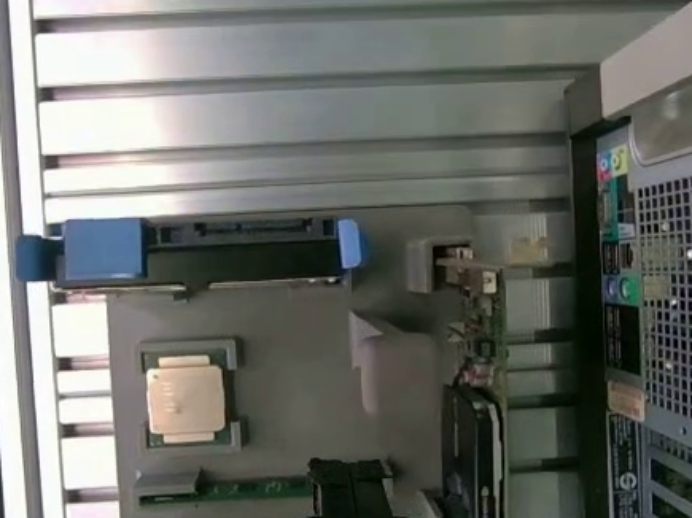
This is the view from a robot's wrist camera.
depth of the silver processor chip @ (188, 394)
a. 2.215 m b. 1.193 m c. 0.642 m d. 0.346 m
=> d.
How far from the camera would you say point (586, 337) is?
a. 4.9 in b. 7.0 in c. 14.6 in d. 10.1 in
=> c.
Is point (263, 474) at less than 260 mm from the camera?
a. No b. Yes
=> a.
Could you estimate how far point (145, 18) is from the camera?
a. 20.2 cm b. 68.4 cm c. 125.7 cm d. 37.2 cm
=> d.
